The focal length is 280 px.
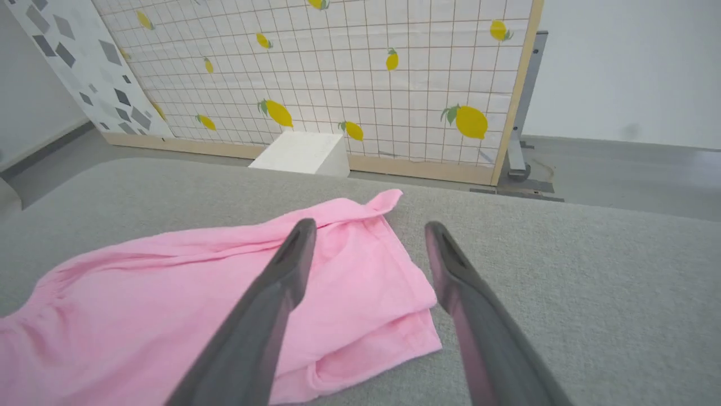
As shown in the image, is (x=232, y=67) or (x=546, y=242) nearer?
(x=546, y=242)

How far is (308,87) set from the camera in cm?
81.6

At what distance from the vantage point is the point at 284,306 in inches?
2.87

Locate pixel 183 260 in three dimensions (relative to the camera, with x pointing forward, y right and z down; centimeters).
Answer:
(24.1, -15.5, 5.0)

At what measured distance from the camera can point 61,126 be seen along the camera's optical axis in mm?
1595

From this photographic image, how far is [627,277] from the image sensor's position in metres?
0.211

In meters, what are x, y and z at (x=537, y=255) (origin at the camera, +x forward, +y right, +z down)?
(0.235, 0.150, 0.045)

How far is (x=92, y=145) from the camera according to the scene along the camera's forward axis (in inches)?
59.36

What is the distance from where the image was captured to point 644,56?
2.012ft

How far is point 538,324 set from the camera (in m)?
0.190

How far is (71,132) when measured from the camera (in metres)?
1.640

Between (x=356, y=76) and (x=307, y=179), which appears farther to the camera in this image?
(x=356, y=76)

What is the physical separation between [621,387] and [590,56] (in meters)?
0.784

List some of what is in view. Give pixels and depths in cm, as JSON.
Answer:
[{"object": "garment", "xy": [360, 282], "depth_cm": 21.1}, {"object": "lemon-print grid panel", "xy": [360, 68], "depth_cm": 72.9}, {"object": "white block", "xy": [301, 154], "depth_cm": 82.9}]

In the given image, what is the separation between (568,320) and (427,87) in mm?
637

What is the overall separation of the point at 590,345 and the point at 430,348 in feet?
0.341

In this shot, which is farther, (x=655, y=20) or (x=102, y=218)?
(x=655, y=20)

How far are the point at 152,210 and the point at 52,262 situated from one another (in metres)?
0.114
